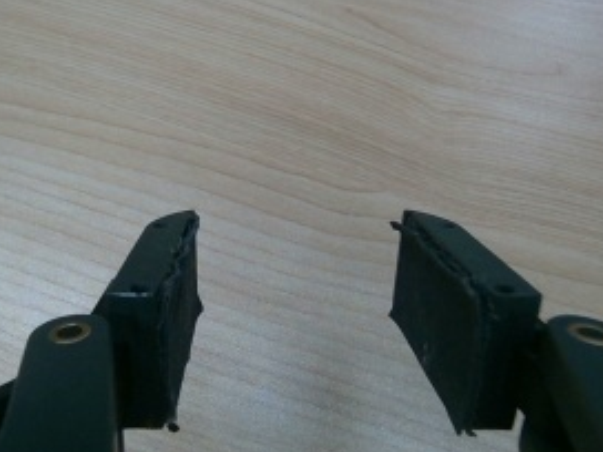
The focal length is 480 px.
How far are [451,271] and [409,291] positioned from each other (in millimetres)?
21

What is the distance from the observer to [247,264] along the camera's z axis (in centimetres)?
15.2

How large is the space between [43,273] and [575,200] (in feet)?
0.601

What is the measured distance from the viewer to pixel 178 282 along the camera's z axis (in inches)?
3.11

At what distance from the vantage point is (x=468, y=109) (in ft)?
0.651

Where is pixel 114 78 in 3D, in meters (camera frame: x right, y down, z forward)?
(-0.074, -0.059, 0.184)

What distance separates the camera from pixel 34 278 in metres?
0.140

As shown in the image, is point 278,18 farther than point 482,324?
Yes

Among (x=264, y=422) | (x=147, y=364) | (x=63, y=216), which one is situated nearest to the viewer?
(x=147, y=364)

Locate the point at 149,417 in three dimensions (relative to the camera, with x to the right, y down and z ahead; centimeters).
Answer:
(-2.4, 3.0, 7.4)

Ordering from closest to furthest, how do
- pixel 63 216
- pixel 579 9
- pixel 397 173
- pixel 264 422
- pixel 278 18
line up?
pixel 264 422, pixel 63 216, pixel 397 173, pixel 278 18, pixel 579 9

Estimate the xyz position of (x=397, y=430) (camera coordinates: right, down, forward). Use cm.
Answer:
(2.6, 5.5, 13.4)

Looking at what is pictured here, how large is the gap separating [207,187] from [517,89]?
0.447 ft

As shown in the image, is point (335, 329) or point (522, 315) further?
point (335, 329)

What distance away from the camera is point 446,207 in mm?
173

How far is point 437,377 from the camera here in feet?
0.292

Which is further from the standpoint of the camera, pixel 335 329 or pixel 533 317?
pixel 335 329

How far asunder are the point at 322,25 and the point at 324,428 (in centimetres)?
16.6

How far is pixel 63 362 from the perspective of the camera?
5.9cm

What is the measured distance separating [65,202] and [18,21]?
9.9 cm

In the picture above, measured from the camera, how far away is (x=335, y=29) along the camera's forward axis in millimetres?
214

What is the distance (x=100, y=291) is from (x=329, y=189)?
8.3cm

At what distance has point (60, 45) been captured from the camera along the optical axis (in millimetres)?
189
